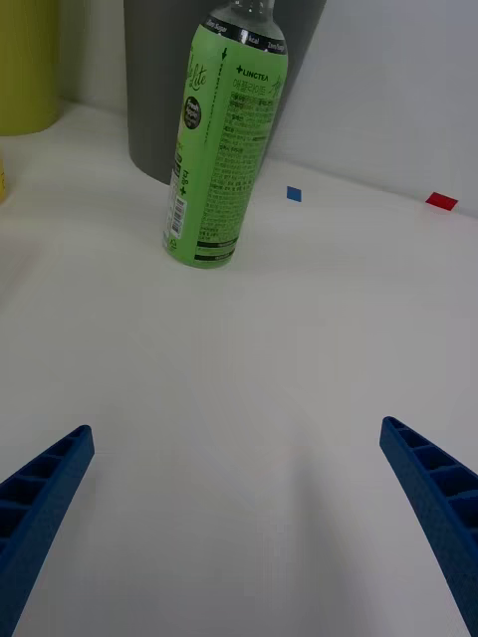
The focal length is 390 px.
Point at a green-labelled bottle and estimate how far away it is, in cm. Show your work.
Location: (220, 148)
Opposite edges: (179, 125), (268, 138)
Size in pixels = sqrt((268 - 179)**2 + (138 - 125)**2) = 90 px
Actual size ~ 6.2 cm
Distance from the camera = focal length * actual size / size in pixels = 390 * 6.2 / 90 = 26.9 cm
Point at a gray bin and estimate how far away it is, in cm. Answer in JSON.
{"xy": [163, 90], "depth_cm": 36.2}
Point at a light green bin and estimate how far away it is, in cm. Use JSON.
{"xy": [28, 64], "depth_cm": 38.7}
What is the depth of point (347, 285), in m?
0.369
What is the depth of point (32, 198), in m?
0.341
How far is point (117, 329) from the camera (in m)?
0.258
